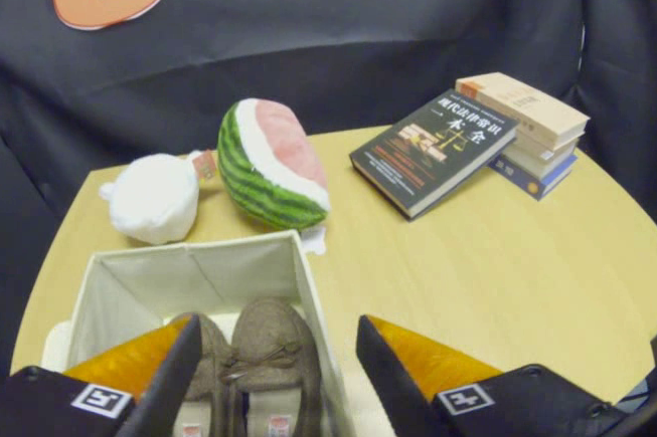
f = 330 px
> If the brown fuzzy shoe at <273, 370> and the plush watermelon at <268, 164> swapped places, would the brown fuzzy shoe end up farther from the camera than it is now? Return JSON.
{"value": "yes"}
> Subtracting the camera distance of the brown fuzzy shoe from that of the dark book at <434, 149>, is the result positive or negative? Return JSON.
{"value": "positive"}
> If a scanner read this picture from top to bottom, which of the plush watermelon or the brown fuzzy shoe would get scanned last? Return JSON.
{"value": "the brown fuzzy shoe"}
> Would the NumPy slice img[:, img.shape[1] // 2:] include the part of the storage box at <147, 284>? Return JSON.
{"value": "no"}
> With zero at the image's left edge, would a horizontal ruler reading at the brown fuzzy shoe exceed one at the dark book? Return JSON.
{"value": "no"}
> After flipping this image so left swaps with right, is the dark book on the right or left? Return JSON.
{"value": "left"}
